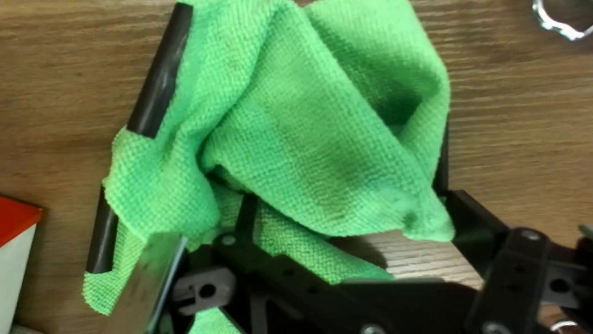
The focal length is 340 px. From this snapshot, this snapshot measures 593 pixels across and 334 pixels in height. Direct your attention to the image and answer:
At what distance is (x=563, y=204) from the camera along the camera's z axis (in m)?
0.18

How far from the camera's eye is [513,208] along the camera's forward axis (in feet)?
0.59

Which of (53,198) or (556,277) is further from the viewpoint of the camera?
(53,198)

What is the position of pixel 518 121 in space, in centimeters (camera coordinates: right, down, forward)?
(10.7, -2.3, 16.5)

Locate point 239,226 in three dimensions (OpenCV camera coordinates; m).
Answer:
(-0.021, 0.021, 0.125)

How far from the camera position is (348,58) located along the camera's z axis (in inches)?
5.52

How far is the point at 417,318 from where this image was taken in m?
0.08

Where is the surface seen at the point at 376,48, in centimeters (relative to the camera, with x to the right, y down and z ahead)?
(3.1, -4.7, 13.3)

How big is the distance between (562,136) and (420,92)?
0.09 m

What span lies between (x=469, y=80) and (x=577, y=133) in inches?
2.51

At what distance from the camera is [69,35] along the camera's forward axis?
145 millimetres

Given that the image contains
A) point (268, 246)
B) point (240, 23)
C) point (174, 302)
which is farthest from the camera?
point (268, 246)

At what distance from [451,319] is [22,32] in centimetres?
19.1

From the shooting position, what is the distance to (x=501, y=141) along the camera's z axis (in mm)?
168

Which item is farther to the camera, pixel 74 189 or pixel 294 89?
pixel 74 189

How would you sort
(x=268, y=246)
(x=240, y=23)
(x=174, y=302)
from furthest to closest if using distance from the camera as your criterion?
(x=268, y=246)
(x=240, y=23)
(x=174, y=302)

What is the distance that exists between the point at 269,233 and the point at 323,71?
0.238ft

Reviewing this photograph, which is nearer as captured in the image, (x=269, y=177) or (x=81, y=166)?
(x=269, y=177)

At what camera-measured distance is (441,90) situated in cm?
13.1

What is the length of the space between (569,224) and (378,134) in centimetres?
14.1

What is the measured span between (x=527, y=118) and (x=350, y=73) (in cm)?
9.3

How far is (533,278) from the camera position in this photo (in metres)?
0.09

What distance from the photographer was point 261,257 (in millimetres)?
100
